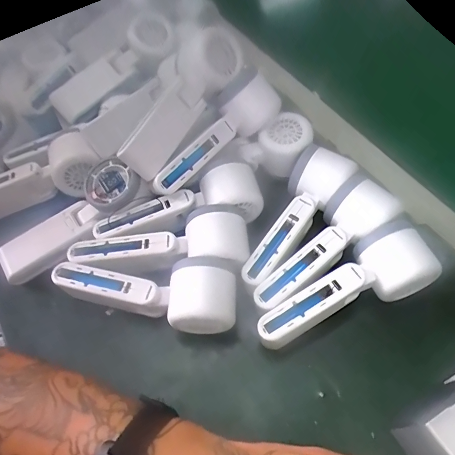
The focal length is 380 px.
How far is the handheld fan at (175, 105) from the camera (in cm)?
36.6
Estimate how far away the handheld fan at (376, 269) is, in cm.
32.8
